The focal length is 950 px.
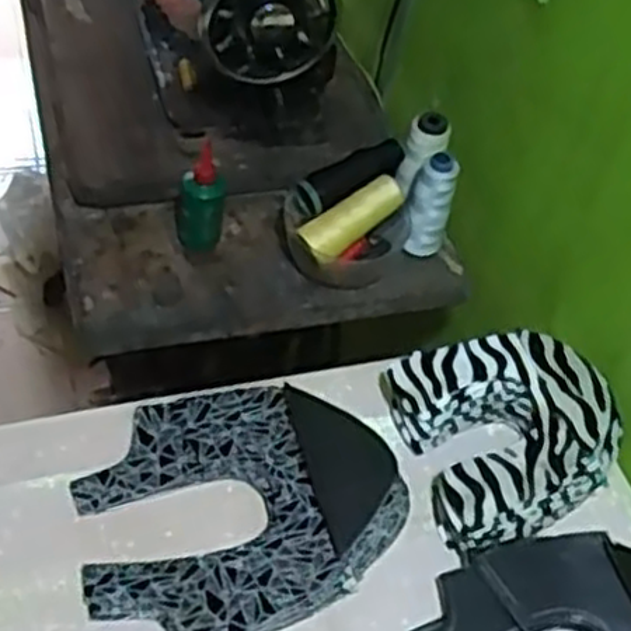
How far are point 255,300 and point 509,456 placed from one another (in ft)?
0.991

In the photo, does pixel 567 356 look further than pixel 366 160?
No

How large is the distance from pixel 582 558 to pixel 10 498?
42.9 centimetres

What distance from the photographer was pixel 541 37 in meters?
0.868

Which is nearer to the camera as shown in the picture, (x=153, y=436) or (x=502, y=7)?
(x=153, y=436)

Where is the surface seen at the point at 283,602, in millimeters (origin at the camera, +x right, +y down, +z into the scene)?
(-22, 200, 677)

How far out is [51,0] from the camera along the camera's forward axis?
43.88 inches

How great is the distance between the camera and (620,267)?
2.597 ft

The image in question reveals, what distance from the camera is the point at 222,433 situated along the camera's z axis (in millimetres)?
749

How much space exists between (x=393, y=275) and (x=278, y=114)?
228 mm

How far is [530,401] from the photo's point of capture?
79.4 cm

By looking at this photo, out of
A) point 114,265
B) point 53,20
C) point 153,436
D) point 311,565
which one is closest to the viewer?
point 311,565

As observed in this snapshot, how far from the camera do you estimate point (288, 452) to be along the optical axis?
2.425ft

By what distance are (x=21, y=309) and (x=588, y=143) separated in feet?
4.072

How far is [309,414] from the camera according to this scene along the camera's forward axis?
757 mm

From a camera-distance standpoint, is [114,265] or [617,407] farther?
[114,265]

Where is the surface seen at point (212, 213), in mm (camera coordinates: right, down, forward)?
(-100, -99, 921)

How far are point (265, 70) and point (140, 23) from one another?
0.861ft

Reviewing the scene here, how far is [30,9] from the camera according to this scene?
3.714ft

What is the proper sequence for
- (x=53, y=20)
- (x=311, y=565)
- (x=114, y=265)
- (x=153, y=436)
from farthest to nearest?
(x=53, y=20) > (x=114, y=265) > (x=153, y=436) > (x=311, y=565)

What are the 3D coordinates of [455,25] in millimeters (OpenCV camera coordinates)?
(153, -317, 1028)

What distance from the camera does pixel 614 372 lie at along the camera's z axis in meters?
0.800

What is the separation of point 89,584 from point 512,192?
21.06 inches
